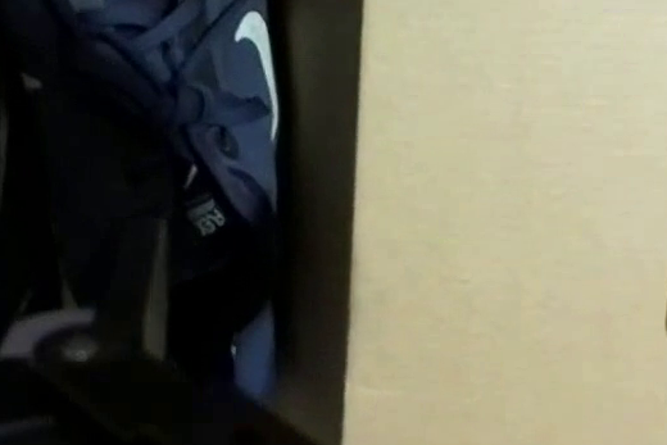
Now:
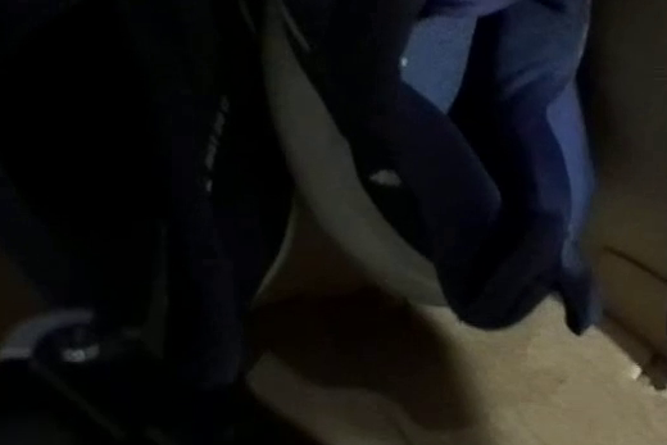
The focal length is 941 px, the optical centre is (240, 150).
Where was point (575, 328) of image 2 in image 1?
out of view
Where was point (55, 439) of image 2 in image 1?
on the gripper
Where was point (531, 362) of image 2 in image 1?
out of view
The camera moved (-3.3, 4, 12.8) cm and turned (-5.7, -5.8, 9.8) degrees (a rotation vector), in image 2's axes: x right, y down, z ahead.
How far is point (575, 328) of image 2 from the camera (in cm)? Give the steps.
Same point in image 1: out of view, so can't triangulate
Depth by eye ≈ 23.8 cm
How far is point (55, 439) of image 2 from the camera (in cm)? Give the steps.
Same point in image 1: it moves with the camera, so can't triangulate
Depth by eye ≈ 11.1 cm
